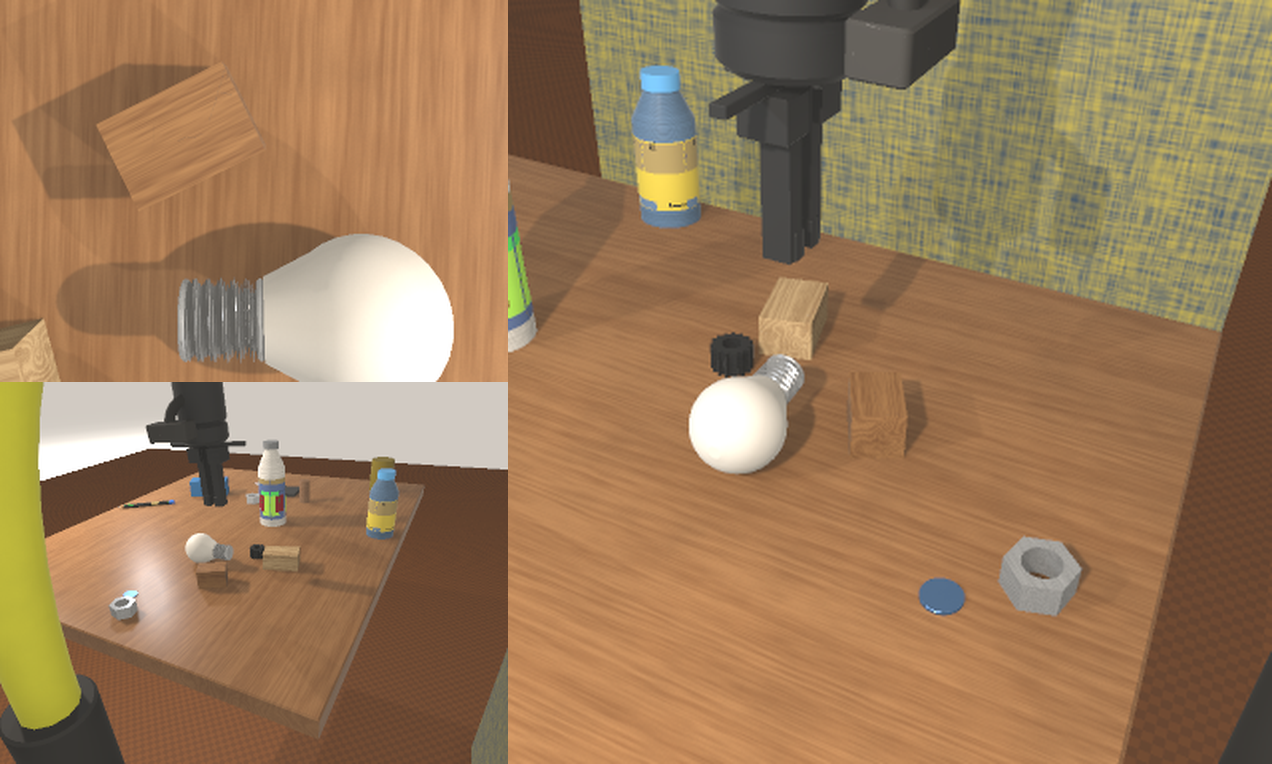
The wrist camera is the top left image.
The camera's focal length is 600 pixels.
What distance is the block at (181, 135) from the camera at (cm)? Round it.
19 cm.
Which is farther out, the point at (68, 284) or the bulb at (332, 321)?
The point at (68, 284).
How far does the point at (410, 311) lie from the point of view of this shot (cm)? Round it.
17 cm.
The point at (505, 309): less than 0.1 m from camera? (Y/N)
N.
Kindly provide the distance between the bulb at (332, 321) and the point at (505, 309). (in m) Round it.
0.08 m.
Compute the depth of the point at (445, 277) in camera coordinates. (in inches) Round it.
9 in.
